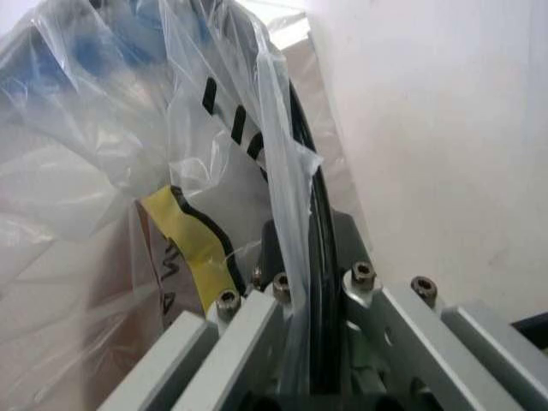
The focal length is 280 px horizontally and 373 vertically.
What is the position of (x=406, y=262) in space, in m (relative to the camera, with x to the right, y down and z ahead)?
(0.208, 0.063, 0.427)

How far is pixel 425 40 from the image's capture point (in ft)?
1.09

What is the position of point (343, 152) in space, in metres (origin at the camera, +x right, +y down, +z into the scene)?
(0.099, -0.056, 0.379)

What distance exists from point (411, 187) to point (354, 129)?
0.10m

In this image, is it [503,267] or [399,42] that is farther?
[503,267]

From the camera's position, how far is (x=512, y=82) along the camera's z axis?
0.34 metres

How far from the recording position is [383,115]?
363mm

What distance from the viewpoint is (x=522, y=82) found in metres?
0.34

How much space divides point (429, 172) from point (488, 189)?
8.5 cm

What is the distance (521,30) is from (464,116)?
0.280 ft

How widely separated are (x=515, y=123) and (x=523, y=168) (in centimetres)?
5.1

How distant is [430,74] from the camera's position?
0.34 meters

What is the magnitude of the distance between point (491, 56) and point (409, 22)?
0.11 metres

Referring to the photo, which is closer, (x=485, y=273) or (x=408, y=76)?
(x=408, y=76)

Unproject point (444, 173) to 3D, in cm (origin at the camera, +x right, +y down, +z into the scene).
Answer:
(23.9, -3.5, 38.0)

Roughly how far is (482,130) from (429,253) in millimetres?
145

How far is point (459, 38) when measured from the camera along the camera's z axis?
32.9cm

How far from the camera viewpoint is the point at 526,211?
0.39 metres

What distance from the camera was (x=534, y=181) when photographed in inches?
14.73

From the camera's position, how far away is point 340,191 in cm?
38.7
